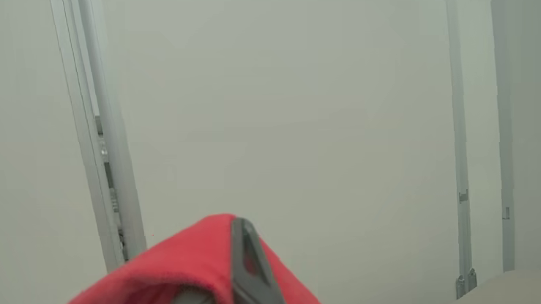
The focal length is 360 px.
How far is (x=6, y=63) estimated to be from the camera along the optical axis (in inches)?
18.95

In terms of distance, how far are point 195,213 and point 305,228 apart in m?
0.259

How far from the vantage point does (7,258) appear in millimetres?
467

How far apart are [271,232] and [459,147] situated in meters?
0.636

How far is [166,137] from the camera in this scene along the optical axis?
61.3 cm

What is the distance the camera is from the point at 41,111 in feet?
1.655

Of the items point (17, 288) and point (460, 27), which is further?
point (460, 27)

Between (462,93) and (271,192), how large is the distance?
65.1cm

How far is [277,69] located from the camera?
0.739 m

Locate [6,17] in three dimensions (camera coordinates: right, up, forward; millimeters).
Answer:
(-369, 191, 483)

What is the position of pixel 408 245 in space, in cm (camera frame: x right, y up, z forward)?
(35.3, -24.5, 95.2)

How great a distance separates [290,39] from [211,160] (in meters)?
0.291

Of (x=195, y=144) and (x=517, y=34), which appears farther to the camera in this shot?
(x=517, y=34)

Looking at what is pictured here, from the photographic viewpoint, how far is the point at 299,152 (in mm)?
767

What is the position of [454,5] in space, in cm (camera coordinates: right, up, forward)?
(47.0, 37.2, 103.8)

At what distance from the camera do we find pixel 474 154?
3.607 feet

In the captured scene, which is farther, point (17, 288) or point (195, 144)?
point (195, 144)

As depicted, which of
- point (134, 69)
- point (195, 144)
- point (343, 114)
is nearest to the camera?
point (134, 69)

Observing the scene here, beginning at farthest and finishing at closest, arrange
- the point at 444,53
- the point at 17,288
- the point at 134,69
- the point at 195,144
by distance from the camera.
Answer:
the point at 444,53, the point at 195,144, the point at 134,69, the point at 17,288

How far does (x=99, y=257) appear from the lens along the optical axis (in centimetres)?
54.2

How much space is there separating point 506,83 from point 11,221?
108.0cm

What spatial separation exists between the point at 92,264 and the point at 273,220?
0.357 meters

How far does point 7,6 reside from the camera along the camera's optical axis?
19.08 inches
